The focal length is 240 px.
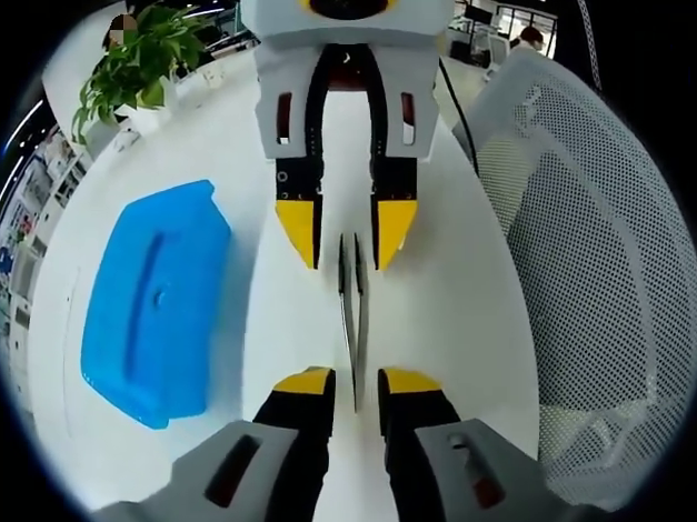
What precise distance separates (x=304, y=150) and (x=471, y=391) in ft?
0.547

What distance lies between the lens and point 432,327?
5.41 inches

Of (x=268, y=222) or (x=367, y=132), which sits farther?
(x=367, y=132)

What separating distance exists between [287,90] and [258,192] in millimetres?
130

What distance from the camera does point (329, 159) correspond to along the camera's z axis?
8.62 inches

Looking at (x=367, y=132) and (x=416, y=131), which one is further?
(x=367, y=132)

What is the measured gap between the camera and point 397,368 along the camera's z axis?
0.417 ft

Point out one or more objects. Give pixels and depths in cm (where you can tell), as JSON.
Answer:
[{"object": "container", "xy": [150, 307]}, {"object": "white mesh chair", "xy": [573, 274]}, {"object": "tweezers", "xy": [347, 319], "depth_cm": 14.3}]

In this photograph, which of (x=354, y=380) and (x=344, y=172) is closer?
(x=354, y=380)

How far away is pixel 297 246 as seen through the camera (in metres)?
0.129

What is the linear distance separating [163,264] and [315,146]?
178mm

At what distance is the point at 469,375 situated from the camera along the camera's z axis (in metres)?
0.120

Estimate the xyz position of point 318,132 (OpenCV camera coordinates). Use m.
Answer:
(-0.015, -0.064, 0.103)

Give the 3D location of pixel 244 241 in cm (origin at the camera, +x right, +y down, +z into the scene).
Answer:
(-8.5, -1.6, 17.6)

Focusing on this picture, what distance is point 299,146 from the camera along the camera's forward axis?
0.101 metres

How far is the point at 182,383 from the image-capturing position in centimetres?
9.7

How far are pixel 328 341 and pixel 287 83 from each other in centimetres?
14.3

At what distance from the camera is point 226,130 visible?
0.919 ft
